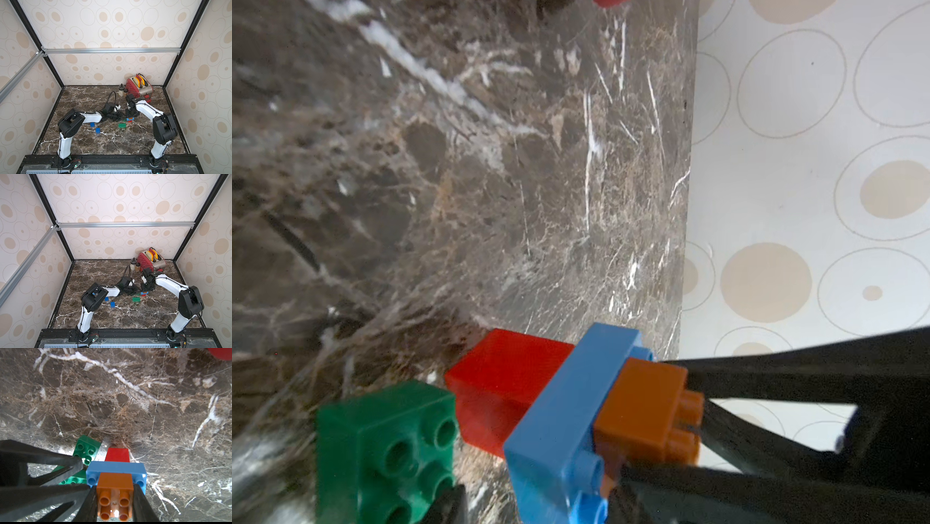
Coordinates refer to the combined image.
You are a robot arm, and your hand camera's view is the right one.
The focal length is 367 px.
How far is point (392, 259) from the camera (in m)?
0.11
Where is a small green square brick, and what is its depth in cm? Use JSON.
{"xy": [378, 458], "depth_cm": 8.8}
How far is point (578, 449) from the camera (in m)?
0.10
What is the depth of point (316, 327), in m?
0.09
